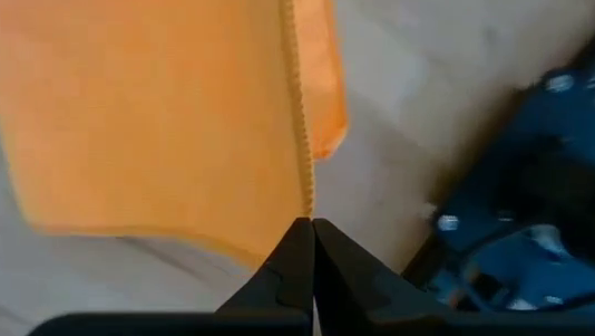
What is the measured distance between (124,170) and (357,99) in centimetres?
14.8

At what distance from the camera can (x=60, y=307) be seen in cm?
22.0

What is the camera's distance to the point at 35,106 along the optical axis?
19.3 centimetres

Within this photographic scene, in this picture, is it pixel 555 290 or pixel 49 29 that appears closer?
pixel 49 29

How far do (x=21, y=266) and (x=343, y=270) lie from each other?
9.06 inches

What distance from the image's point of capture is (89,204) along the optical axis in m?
0.208

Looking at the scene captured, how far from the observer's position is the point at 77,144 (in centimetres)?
20.0

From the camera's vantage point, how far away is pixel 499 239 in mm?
220

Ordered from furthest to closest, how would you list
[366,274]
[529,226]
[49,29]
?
[529,226] > [49,29] > [366,274]

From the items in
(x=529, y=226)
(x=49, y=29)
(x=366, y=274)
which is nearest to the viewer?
(x=366, y=274)

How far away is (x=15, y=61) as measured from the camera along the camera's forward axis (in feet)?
0.616

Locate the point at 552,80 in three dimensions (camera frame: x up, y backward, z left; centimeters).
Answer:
(5.2, -22.2, -15.3)

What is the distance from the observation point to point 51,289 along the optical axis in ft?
0.713

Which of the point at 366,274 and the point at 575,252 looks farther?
the point at 575,252

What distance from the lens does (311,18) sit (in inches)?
8.37

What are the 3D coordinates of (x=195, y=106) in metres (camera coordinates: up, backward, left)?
(0.036, -0.207, 0.059)

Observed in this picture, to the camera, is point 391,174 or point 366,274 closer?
point 366,274

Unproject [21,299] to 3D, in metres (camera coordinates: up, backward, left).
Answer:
(-0.082, -0.215, 0.172)

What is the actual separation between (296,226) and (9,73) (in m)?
0.195

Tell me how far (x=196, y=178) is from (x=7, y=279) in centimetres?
13.3

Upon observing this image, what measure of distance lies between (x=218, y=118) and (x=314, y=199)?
80mm

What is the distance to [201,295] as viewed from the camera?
235 millimetres

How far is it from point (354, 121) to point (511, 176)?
101mm
